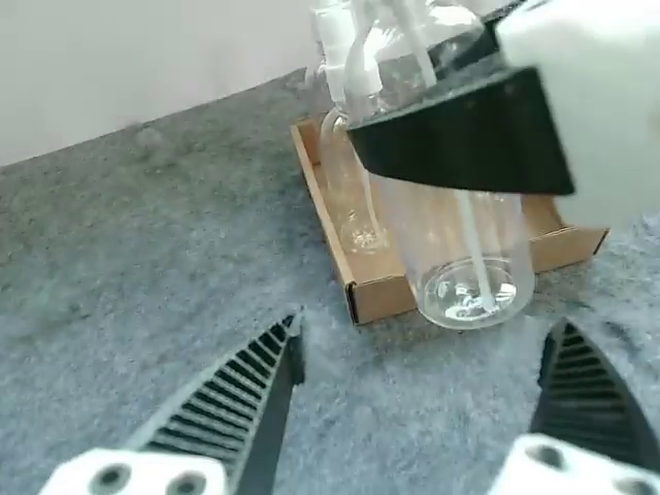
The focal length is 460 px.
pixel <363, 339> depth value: 260mm
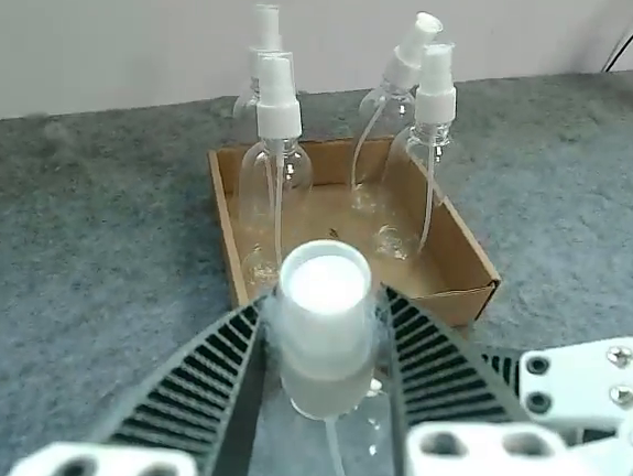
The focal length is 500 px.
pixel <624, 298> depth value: 328mm
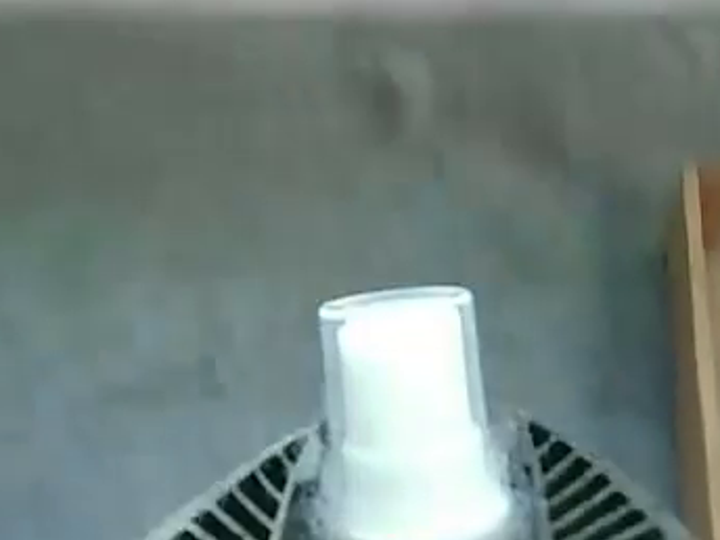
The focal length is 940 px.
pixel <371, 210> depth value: 386mm
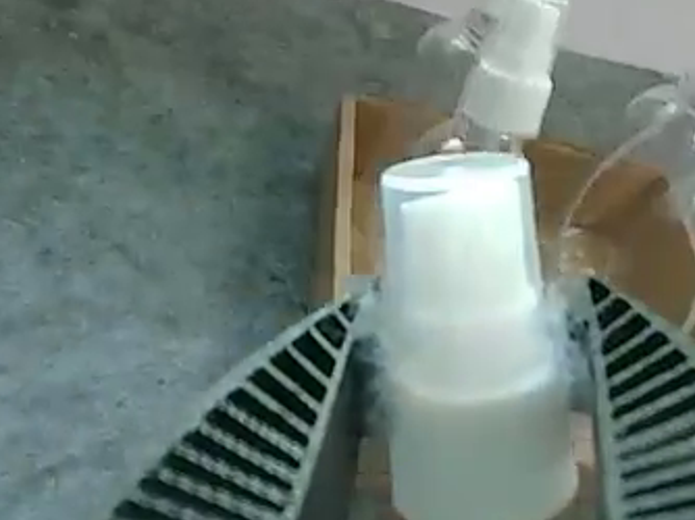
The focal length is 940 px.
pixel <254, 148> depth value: 469mm
